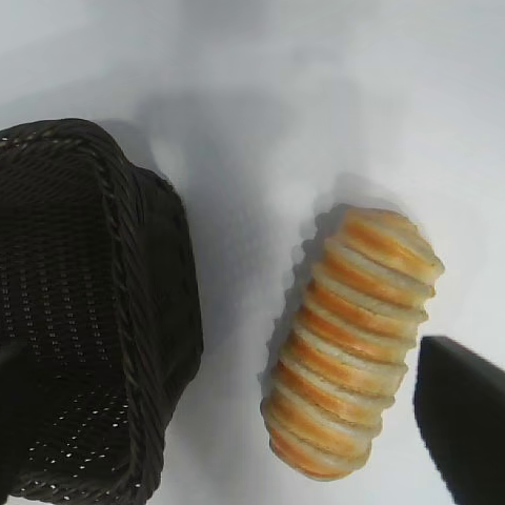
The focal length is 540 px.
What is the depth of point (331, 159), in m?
0.30
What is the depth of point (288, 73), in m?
0.32
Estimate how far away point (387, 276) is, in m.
0.25
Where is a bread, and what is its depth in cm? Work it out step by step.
Position in the image: (349, 341)
Edges: (298, 472), (400, 213)
Apparent size = √((400 − 298)² + (472 − 213)²) = 278 px
Real size ≈ 14.0 cm
Distance = focal length × real size / apparent size = 540 × 14.0 / 278 = 27.2 cm
